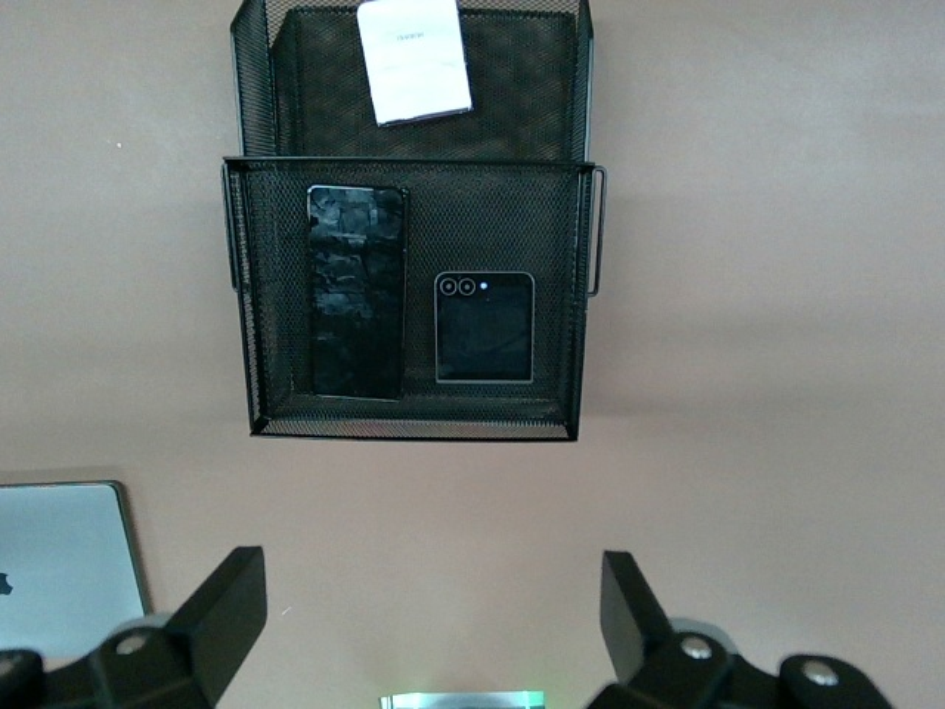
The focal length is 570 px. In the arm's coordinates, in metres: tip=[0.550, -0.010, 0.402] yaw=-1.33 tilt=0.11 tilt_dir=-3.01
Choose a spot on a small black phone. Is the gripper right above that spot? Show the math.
Small black phone: at (483, 328)
Spot straight below the gripper: (462, 355)
Offset right in the picture: about 0.015 m
Offset up in the picture: about 0.020 m
Picture right, in the arm's axes = (cos(yaw), sin(yaw)) = (cos(-1.33), sin(-1.33)) = (0.238, -0.971)
Picture up, in the arm's axes = (-sin(yaw), cos(yaw)) = (0.971, 0.238)
Move = offset right * picture right + offset up * picture up = 0.015 * (0.238, -0.971) + 0.020 * (0.971, 0.238) = (0.023, -0.010) m
Target = tip + move = (0.550, -0.010) + (0.023, -0.010) = (0.573, -0.020) m
Length of the move = sqrt(0.023^2 + (-0.010)^2) = 0.025 m
Lined up (within 0.02 m)? 0.025 >= 0.02, so no
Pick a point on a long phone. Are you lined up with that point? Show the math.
Long phone: at (356, 290)
Spot straight below the gripper: (462, 355)
Offset right in the picture: about -0.077 m
Offset up in the picture: about 0.049 m
Picture right, in the arm's axes = (cos(yaw), sin(yaw)) = (cos(-1.33), sin(-1.33)) = (0.238, -0.971)
Picture up, in the arm's axes = (-sin(yaw), cos(yaw)) = (0.971, 0.238)
Move = offset right * picture right + offset up * picture up = -0.077 * (0.238, -0.971) + 0.049 * (0.971, 0.238) = (0.029, 0.086) m
Target = tip + move = (0.550, -0.010) + (0.029, 0.086) = (0.579, 0.076) m
Length of the move = sqrt(0.029^2 + 0.086^2) = 0.091 m
Lined up (within 0.02 m)? 0.091 >= 0.02, so no
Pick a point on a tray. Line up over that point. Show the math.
Tray: at (415, 427)
Spot straight below the gripper: (462, 355)
Offset right in the picture: about -0.036 m
Offset up in the picture: about -0.056 m
Picture right, in the arm's axes = (cos(yaw), sin(yaw)) = (cos(-1.33), sin(-1.33)) = (0.238, -0.971)
Picture up, in the arm's axes = (-sin(yaw), cos(yaw)) = (0.971, 0.238)
Move = offset right * picture right + offset up * picture up = -0.036 * (0.238, -0.971) + (-0.056) * (0.971, 0.238) = (-0.063, 0.022) m
Target = tip + move = (0.550, -0.010) + (-0.063, 0.022) = (0.487, 0.012) m
Length of the move = sqrt((-0.063)^2 + 0.022^2) = 0.067 m
Already lined up (within 0.02 m)? 0.067 >= 0.02, so no
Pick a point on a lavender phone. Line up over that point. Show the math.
Lavender phone: at (415, 61)
Spot straight below the gripper: (462, 355)
Offset right in the picture: about -0.034 m
Offset up in the picture: about 0.214 m
Picture right, in the arm's axes = (cos(yaw), sin(yaw)) = (cos(-1.33), sin(-1.33)) = (0.238, -0.971)
Picture up, in the arm's axes = (-sin(yaw), cos(yaw)) = (0.971, 0.238)
Move = offset right * picture right + offset up * picture up = -0.034 * (0.238, -0.971) + 0.214 * (0.971, 0.238) = (0.200, 0.084) m
Target = tip + move = (0.550, -0.010) + (0.200, 0.084) = (0.750, 0.074) m
Length of the move = sqrt(0.200^2 + 0.084^2) = 0.217 m
Already lined up (within 0.02 m)? 0.217 >= 0.02, so no
